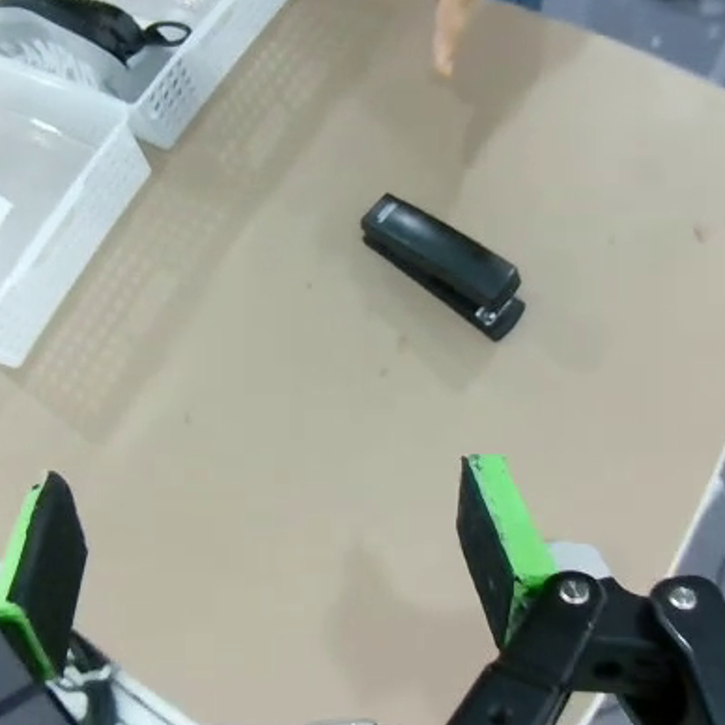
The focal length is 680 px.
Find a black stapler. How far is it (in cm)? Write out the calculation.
Location: (441, 262)
Endpoints: (374, 204), (520, 315)
Apparent size = √((520 − 374)² + (315 − 204)²) = 183 px
Real size ≈ 11.8 cm
Distance = focal length × real size ÷ apparent size = 680 × 11.8 ÷ 183 = 43.8 cm
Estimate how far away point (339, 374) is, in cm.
44.4
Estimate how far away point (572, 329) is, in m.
0.427
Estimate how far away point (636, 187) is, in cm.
45.2
